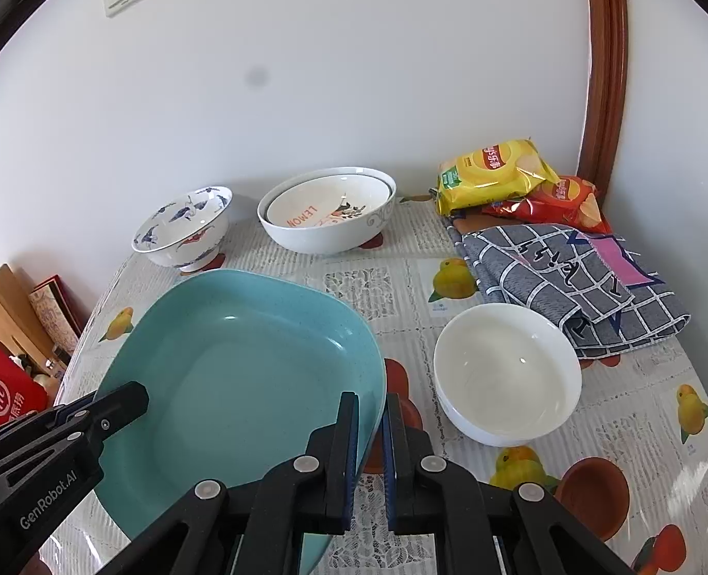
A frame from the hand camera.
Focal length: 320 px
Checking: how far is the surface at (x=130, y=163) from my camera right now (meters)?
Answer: Depth: 0.461 m.
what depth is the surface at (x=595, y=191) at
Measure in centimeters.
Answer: About 37.8 cm from the camera.
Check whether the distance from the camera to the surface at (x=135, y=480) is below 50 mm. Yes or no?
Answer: No
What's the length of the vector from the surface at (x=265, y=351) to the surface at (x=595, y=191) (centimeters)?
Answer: I get 51.5 cm.
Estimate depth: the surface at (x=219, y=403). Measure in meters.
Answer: About 0.141 m from the camera.
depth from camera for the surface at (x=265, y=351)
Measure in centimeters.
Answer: Roughly 15.5 cm.
